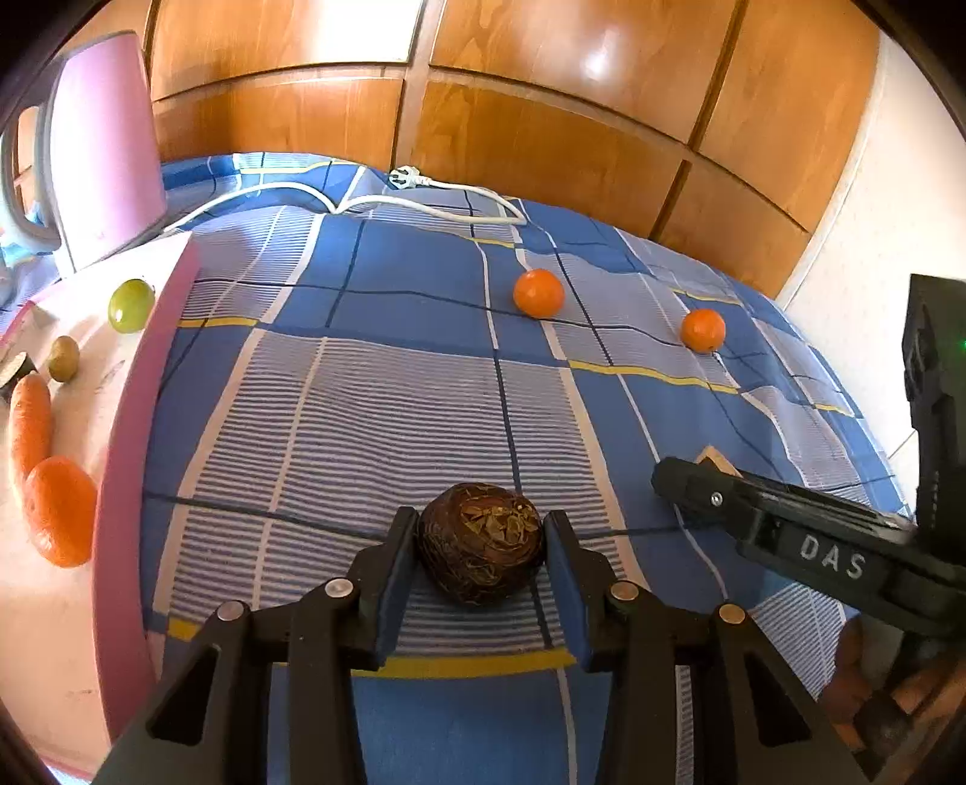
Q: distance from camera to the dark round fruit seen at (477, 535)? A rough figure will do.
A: Somewhere near 10 cm.
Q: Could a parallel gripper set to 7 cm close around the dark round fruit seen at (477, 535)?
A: Yes
